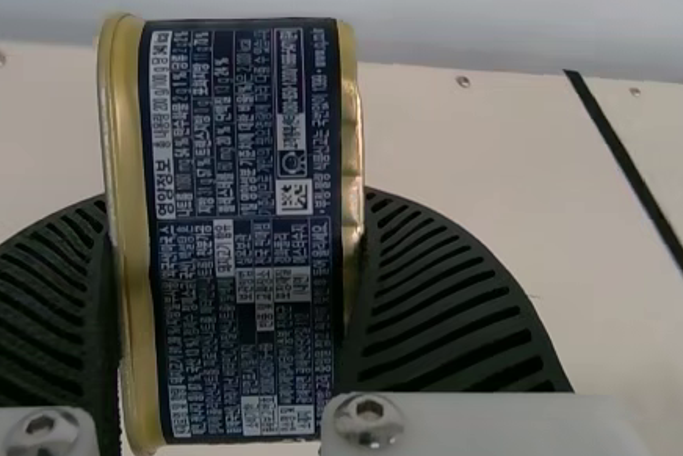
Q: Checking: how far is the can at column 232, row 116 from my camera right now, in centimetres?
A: roughly 11.0 centimetres
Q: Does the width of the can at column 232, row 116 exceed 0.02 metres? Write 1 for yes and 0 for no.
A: 1
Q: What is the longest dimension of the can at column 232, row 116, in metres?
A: roughly 0.080 metres
